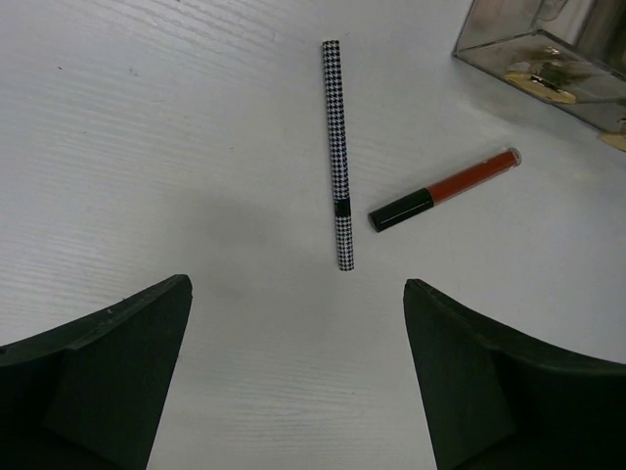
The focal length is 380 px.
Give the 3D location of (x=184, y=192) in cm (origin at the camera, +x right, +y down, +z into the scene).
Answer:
(-6.7, -2.6, 20.4)

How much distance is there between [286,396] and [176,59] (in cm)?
21.3

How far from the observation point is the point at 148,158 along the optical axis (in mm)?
195

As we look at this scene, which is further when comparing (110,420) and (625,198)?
(625,198)

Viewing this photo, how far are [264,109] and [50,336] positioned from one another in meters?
0.152

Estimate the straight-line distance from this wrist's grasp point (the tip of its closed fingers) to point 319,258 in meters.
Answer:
0.087

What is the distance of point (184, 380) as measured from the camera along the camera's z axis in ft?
0.774

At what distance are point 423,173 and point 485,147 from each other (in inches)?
1.81

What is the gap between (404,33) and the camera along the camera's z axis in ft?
0.687

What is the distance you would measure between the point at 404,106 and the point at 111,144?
0.525 ft

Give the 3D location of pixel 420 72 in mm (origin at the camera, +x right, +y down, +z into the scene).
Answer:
(64, -96, 218)

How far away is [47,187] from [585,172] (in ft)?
1.104

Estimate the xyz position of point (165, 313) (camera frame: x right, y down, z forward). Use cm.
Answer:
(-4.7, 2.4, 12.5)

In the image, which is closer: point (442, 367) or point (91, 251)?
point (442, 367)

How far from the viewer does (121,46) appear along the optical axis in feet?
0.586

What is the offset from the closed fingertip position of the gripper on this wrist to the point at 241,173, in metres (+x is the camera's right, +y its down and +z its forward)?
(-0.032, -0.054, 0.060)

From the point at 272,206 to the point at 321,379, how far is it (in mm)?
126

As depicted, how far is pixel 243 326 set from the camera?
235mm

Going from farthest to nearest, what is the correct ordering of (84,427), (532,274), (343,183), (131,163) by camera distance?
(532,274), (343,183), (131,163), (84,427)

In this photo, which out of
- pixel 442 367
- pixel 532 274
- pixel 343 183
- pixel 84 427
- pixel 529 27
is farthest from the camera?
pixel 532 274

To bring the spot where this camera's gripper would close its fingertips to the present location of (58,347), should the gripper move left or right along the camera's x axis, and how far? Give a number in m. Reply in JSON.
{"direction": "left", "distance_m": 0.047}

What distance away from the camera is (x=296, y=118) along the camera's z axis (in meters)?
0.208

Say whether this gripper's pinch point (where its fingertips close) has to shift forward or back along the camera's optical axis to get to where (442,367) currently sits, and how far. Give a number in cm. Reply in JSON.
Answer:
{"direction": "back", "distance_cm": 4.5}

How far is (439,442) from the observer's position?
107 mm

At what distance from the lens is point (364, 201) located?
0.760 ft

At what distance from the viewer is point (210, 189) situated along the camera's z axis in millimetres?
207

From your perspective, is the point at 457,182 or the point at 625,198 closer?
the point at 457,182
